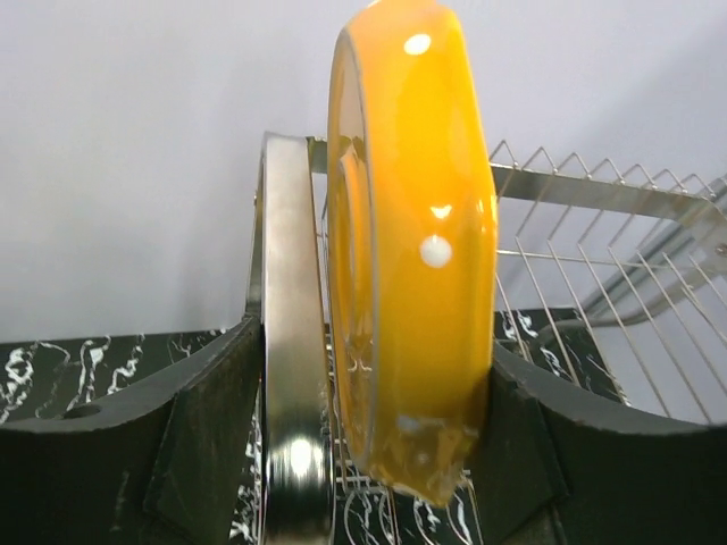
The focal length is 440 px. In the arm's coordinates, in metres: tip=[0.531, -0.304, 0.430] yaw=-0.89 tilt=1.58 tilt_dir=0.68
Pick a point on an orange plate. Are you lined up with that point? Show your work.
Orange plate: at (412, 203)
Where the gripper would land if it went straight down: (359, 334)
Gap right in the image ≈ -0.006 m, after correcting for the viewing angle (in raw pixels, the point is right of the landing spot)
Gap up in the image ≈ -0.007 m, after correcting for the viewing angle (in raw pixels, the point is above the landing spot)
Image right, in the arm's axes = (cos(yaw), sin(yaw)) = (cos(-0.89), sin(-0.89)) = (0.629, -0.777)
Image up, in the arm's axes = (-sin(yaw), cos(yaw)) = (0.777, 0.629)
Move = gap right × image right + gap up × image up = -0.006 × (0.629, -0.777) + (-0.007) × (0.777, 0.629) = (-0.009, 0.000) m
Target = tip + move = (0.531, -0.304) + (-0.009, 0.000) = (0.522, -0.304) m
Length of the move = √((-0.009)² + 0.000²) = 0.009 m
Lined up (within 0.02 m)? 0.009 < 0.02, so yes
